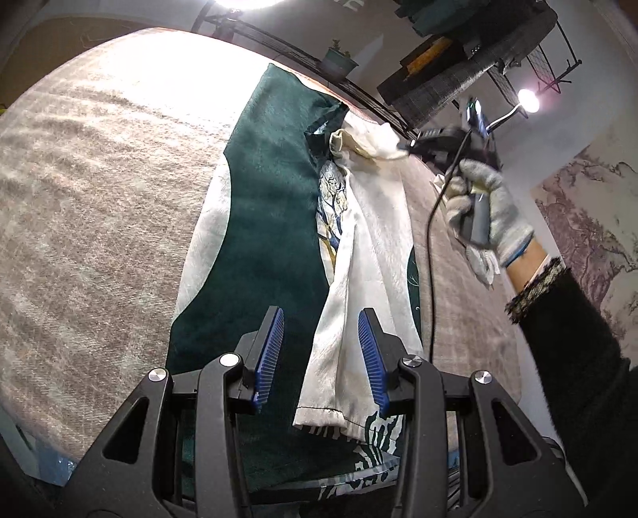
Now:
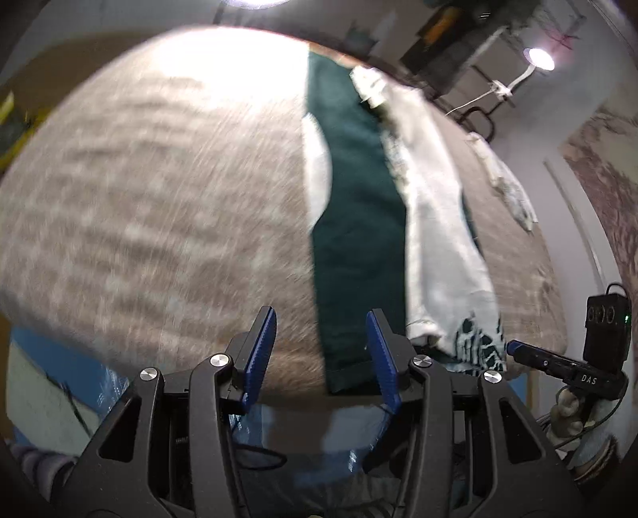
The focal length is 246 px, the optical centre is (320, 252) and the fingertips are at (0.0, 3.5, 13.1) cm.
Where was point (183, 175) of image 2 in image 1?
[68, 234]
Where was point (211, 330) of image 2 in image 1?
[86, 425]
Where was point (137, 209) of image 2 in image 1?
[25, 273]
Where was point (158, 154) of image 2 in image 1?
[54, 198]
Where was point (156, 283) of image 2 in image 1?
[38, 367]
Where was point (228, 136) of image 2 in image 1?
[127, 180]
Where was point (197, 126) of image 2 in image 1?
[100, 161]
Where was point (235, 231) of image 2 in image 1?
[106, 320]
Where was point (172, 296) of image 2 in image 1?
[52, 385]
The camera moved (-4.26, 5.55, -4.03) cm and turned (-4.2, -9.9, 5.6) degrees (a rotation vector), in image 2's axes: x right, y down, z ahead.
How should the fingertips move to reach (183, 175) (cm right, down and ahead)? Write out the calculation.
Match in image 1: (68, 234)
Lens distortion: too large to triangulate
Depth ≈ 16.2 cm
Right of the camera ≈ -10.6 cm
Down from the camera ≈ -5.9 cm
Offset = (right, down, depth) - fingertips = (-10.6, -5.9, 16.2) - (0.0, 3.5, 13.1) = (-10.6, -9.4, 3.1) cm
If I closed now, would that point be between the fingertips? no
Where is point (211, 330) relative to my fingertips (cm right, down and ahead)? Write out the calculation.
Match in image 1: (86, 425)
Lens distortion: too large to triangulate
Depth ≈ 12.4 cm
Right of the camera ≈ -6.2 cm
Down from the camera ≈ 4.4 cm
Offset = (right, down, depth) - fingertips = (-6.2, 4.4, 12.4) - (0.0, 3.5, 13.1) = (-6.2, 0.9, -0.7) cm
If I closed now, would that point be between the fingertips? no
